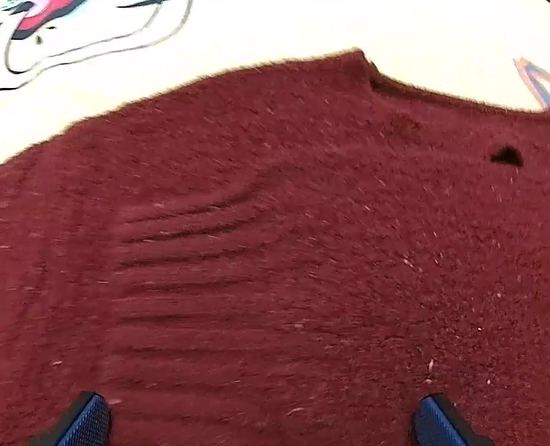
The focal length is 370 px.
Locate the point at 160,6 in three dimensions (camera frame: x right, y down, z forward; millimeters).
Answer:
(-114, -233, 322)

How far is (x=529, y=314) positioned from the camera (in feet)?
0.383

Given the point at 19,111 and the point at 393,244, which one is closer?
the point at 393,244

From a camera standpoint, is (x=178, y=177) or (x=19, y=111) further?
(x=19, y=111)

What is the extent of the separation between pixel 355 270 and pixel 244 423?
0.065 m

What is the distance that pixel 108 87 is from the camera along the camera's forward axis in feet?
0.793

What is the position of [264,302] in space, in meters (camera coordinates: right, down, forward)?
(-0.004, 0.028, 0.124)

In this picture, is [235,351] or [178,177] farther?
[178,177]

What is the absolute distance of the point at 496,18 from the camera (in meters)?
0.378

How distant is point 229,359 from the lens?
11.3cm

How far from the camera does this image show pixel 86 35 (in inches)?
11.69

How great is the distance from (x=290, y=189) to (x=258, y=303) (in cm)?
4.7

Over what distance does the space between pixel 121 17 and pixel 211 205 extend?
0.303 metres

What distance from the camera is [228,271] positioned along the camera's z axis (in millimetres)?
130

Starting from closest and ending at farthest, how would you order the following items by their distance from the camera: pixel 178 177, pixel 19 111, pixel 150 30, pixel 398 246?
1. pixel 398 246
2. pixel 178 177
3. pixel 19 111
4. pixel 150 30

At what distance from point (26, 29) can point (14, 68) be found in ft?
0.356

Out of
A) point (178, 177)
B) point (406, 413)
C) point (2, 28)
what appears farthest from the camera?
point (2, 28)

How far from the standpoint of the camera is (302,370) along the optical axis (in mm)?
110

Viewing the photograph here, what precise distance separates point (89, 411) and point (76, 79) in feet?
0.863

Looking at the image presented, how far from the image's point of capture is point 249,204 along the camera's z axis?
0.465 ft

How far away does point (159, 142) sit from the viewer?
16.4 centimetres

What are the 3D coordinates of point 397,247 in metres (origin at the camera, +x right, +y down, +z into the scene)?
(0.045, 0.008, 0.130)
